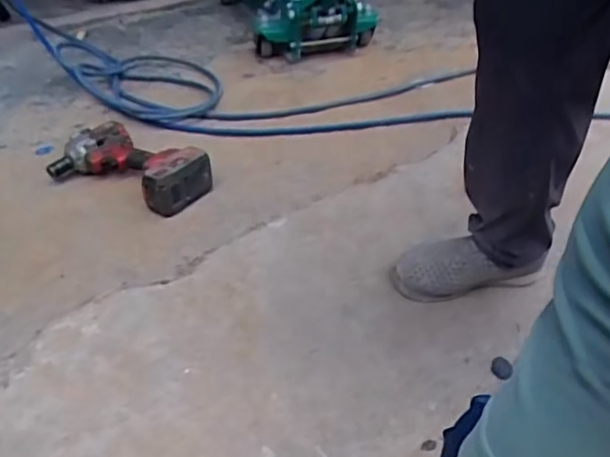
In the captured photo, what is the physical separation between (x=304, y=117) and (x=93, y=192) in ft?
1.465

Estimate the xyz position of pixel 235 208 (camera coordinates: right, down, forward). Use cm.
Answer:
(-11.9, -3.4, 104.1)

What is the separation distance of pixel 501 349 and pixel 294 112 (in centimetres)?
65.3

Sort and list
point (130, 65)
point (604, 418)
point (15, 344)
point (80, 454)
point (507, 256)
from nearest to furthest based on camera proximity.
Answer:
point (604, 418), point (80, 454), point (15, 344), point (507, 256), point (130, 65)

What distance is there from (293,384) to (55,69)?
0.970m

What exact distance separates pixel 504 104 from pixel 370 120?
0.566 meters

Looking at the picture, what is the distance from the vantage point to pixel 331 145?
1.178 m

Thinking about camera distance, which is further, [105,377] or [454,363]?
[454,363]

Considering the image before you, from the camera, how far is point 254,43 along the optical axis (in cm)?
152.3

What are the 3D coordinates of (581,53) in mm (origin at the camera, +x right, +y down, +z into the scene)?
(313, -198, 687)

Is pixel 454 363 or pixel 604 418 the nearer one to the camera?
pixel 604 418

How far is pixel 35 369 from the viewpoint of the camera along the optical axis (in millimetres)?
749

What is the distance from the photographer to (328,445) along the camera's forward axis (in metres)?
0.737

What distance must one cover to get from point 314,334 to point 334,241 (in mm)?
188

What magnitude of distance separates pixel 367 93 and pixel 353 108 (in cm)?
9.7

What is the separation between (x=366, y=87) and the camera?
4.431 feet

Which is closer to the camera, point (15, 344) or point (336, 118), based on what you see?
point (15, 344)

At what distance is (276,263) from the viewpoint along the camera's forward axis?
0.935 metres

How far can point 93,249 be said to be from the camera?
925mm

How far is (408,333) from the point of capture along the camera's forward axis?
2.843 ft

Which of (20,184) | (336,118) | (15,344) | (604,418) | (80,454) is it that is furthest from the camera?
(336,118)

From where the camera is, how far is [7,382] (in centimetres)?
73.0

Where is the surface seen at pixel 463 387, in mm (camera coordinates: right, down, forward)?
(212, 213, 810)
